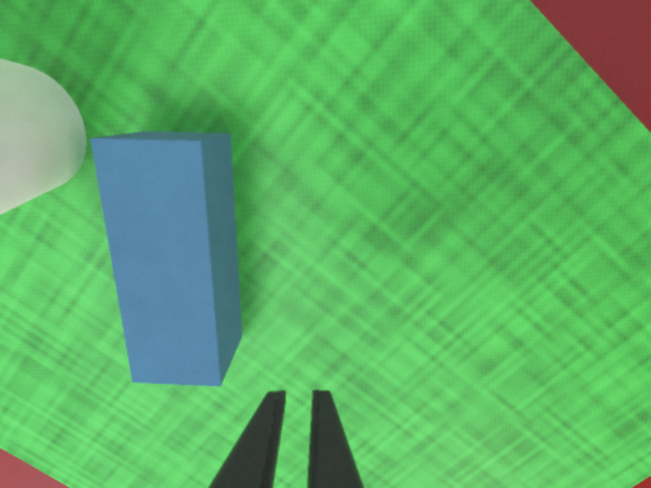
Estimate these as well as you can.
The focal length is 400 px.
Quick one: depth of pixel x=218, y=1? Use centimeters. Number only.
15.1

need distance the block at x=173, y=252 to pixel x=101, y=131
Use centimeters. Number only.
6.9

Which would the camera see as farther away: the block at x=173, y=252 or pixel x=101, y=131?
pixel x=101, y=131

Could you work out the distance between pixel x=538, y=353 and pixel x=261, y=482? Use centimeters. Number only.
16.2

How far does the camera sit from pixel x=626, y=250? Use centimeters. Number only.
17.8

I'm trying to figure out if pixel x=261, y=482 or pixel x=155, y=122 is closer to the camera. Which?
pixel x=261, y=482

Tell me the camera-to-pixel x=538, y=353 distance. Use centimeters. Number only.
19.7

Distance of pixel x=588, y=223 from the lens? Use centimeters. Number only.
17.4

